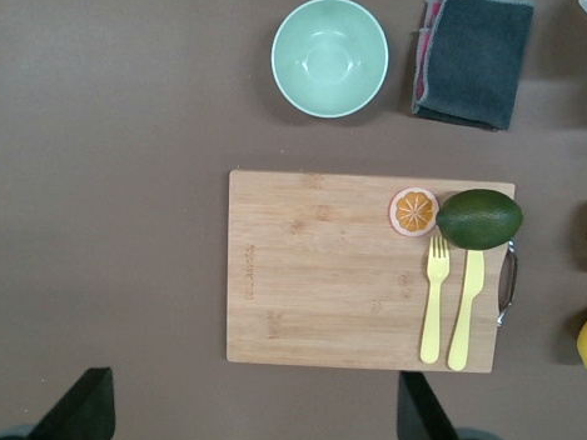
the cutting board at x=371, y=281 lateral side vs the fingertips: right
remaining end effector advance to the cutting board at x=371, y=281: 407 millimetres
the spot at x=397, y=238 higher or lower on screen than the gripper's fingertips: higher
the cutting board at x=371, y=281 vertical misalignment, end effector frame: 77 millimetres down
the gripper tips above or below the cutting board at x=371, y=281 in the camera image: below
